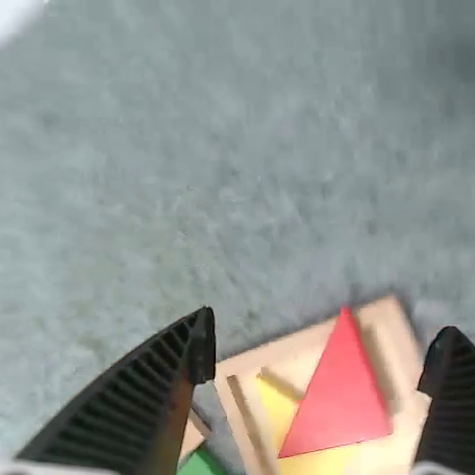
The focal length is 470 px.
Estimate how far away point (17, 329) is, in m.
0.416
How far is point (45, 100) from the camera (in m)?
0.377
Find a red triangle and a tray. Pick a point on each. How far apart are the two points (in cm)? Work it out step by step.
Red triangle: pixel (338, 400), depth ≈ 27.5 cm
Tray: pixel (400, 314), depth ≈ 25.4 cm
Offset in the image plane ≈ 6.1 cm
Depth offset = 27.5 − 25.4 = 2.1 cm
Straight-line distance = √(offset in the image plane² + depth offset²) = √(6.1² + 2.1²) = 6.5 cm
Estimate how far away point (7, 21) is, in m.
0.390
